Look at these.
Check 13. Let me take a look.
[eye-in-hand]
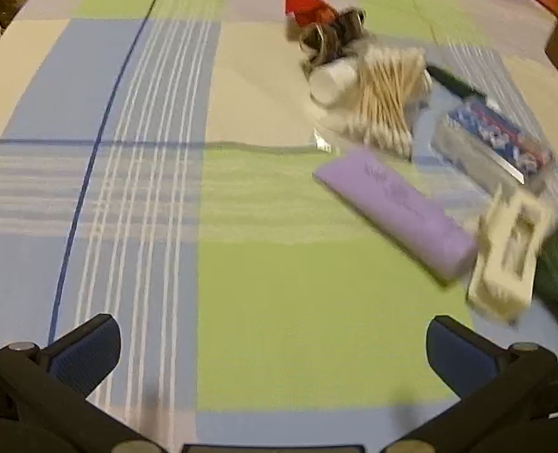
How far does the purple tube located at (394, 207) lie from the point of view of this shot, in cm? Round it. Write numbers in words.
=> Twenty-six centimetres
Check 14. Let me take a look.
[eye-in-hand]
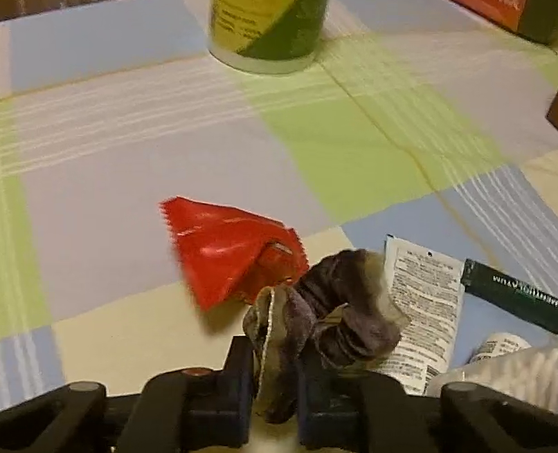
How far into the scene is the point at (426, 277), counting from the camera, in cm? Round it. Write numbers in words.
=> Twenty-three centimetres
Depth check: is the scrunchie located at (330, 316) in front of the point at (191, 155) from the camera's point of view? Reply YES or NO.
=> YES
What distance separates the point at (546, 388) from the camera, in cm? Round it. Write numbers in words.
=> Fifteen centimetres
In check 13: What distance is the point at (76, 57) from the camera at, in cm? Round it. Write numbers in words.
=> Thirty-four centimetres
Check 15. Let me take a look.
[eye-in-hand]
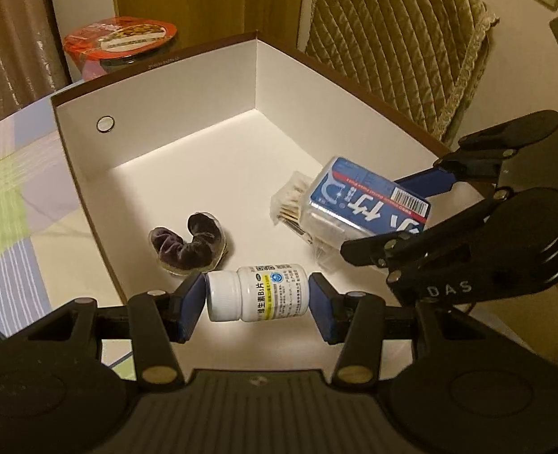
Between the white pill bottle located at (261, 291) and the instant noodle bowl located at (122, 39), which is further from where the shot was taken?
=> The instant noodle bowl
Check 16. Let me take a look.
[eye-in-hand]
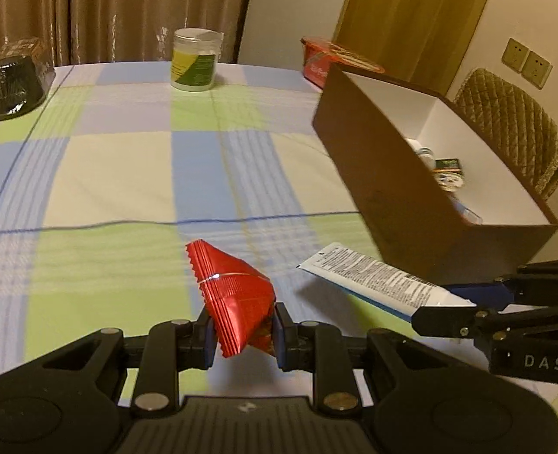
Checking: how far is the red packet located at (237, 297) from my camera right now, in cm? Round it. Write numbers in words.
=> Thirteen centimetres
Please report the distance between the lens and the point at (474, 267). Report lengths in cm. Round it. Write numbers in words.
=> Thirty centimetres
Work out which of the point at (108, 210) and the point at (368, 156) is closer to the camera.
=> The point at (108, 210)
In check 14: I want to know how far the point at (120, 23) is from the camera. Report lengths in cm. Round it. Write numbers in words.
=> Thirty-six centimetres
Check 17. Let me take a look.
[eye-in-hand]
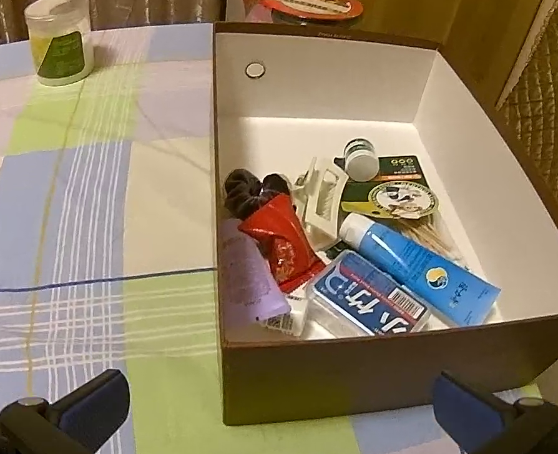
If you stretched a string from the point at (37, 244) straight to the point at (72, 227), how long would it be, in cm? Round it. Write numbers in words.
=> Four centimetres
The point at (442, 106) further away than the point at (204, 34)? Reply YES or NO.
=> NO
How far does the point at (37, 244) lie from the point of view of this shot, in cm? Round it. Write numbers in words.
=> Thirty-six centimetres
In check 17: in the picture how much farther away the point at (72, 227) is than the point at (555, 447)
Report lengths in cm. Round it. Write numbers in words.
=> Thirty-one centimetres
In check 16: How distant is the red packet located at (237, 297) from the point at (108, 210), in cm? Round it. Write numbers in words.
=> Twenty-four centimetres
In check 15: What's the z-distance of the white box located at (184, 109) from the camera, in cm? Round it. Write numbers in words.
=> Thirty-five centimetres
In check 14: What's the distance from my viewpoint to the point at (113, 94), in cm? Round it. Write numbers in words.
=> Thirty centimetres
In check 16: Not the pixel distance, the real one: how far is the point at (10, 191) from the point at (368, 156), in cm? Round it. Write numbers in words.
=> Forty-three centimetres
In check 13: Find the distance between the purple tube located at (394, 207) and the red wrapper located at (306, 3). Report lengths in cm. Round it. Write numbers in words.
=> Twenty-two centimetres
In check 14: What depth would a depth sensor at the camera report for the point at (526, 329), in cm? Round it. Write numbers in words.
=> Twenty-three centimetres
